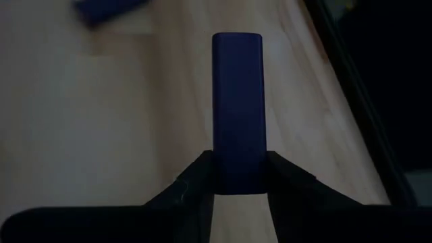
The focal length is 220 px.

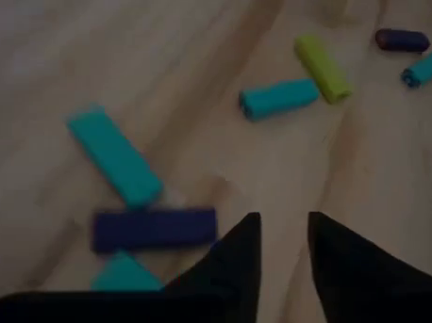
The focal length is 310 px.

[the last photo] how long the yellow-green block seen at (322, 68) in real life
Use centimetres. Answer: Approx. 8.0 cm
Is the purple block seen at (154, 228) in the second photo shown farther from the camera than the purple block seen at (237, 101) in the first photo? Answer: Yes
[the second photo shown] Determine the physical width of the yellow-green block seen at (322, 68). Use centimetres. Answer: Approx. 2.9 cm
